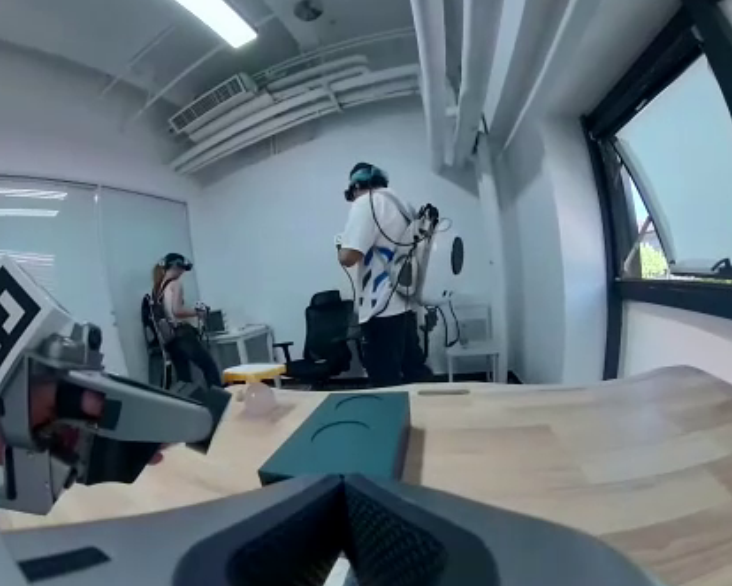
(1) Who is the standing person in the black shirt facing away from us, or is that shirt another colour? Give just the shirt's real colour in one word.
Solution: White
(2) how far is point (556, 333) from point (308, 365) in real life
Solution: 1.82m
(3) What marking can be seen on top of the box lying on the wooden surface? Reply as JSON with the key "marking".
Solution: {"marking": "two curved lines"}
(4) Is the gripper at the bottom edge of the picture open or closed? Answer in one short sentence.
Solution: The gripper is closed, with its fingertips touching.
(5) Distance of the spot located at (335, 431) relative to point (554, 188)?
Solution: 1.55m
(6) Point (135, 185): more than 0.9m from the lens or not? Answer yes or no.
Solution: yes
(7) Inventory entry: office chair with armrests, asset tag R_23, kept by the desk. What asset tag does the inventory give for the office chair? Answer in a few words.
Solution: Asset tag R_23
